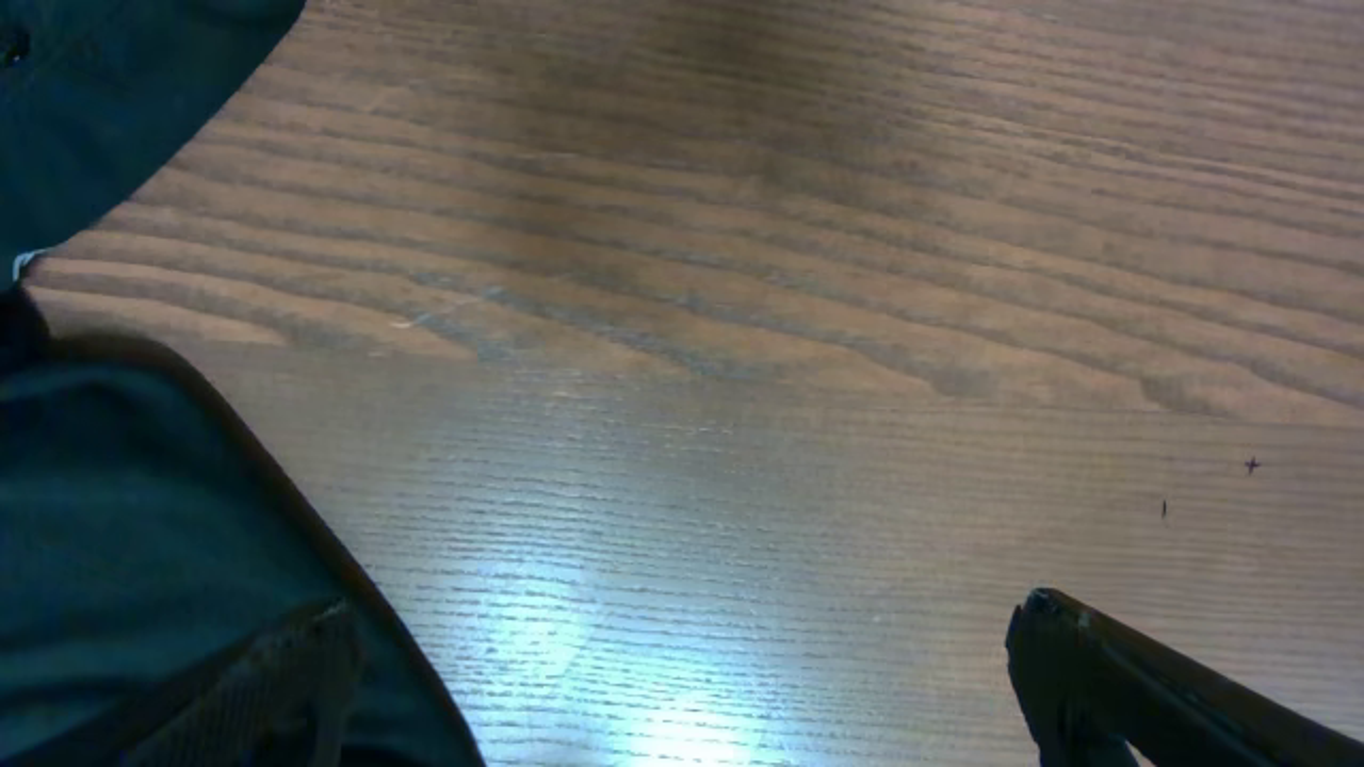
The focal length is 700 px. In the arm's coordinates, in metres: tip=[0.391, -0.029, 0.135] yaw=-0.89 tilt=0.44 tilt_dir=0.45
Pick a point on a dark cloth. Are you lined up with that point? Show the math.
Dark cloth: pixel (120, 67)
Where the gripper would land: (638, 468)
Offset right in the image ~ -0.159 m
Offset up in the image ~ 0.123 m
Image right, in the arm's axes = (cos(yaw), sin(yaw)) = (cos(-0.89), sin(-0.89)) = (0.629, -0.777)
Image up, in the arm's axes = (-sin(yaw), cos(yaw)) = (0.777, 0.629)
Move = offset right * image right + offset up * image up = -0.159 * (0.629, -0.777) + 0.123 * (0.777, 0.629) = (-0.004, 0.201) m
Target = tip + move = (0.391, -0.029) + (-0.004, 0.201) = (0.387, 0.172) m
Length of the move = sqrt((-0.004)**2 + 0.201**2) = 0.201 m
Lined up (within 0.02 m)? 0.201 >= 0.02, so no
